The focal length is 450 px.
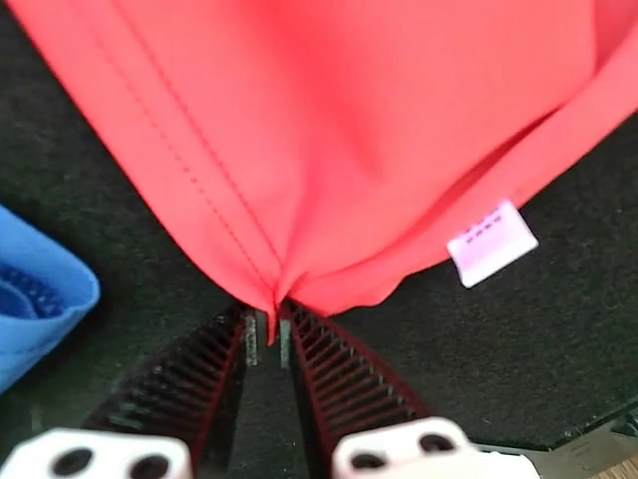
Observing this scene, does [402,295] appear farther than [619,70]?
Yes

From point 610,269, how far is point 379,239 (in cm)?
7.5

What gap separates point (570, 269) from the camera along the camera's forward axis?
0.442 feet

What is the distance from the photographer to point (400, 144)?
0.348ft

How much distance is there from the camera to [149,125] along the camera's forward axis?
0.098 m

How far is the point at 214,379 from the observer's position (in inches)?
3.69

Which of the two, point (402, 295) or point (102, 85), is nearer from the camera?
point (102, 85)

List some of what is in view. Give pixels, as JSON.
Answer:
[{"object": "red shirt", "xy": [328, 149]}, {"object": "small white tag", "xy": [489, 242]}]

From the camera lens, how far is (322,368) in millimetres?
97

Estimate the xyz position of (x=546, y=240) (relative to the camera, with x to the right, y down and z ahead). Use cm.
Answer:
(6.8, 0.2, 12.9)

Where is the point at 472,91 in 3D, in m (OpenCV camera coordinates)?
(0.036, -0.032, 0.101)

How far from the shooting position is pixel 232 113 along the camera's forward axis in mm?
98

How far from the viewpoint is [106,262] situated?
124mm

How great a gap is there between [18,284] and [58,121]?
4.1 centimetres

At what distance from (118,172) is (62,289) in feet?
0.107

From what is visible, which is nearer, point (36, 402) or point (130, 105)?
point (130, 105)

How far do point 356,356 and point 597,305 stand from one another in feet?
0.294

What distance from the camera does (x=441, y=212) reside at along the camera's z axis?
0.116 m
